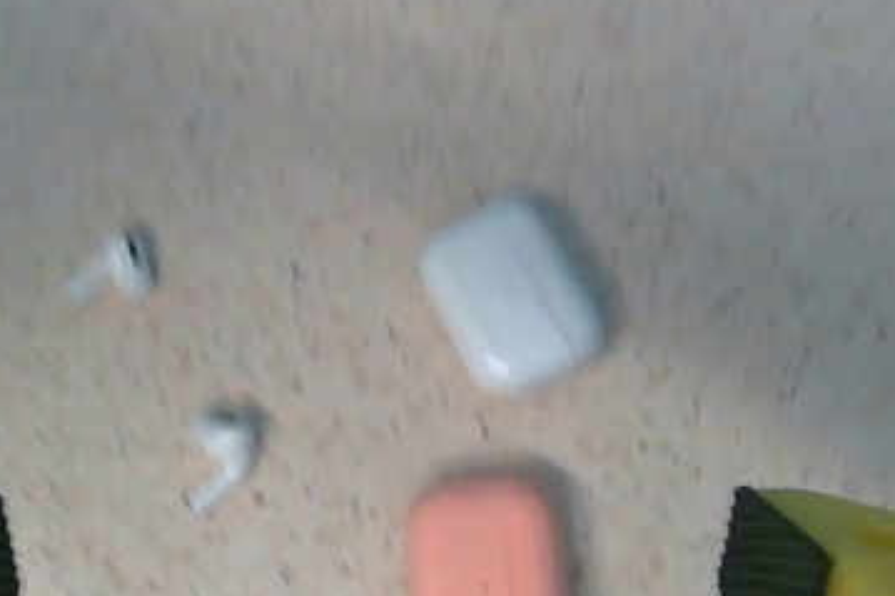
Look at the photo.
<question>is the closed salmon-pink case located at (492, 587) down or up from the closed white case located at (509, 293) in the frame</question>
<answer>Down.</answer>
<question>Which side of the gripper jaws is the closed white case located at (509, 293) on in the image, right or left?</question>
<answer>Right.</answer>
<question>Judging by the picture, is the closed salmon-pink case located at (492, 587) right of the gripper or left of it?</question>
<answer>Right.</answer>
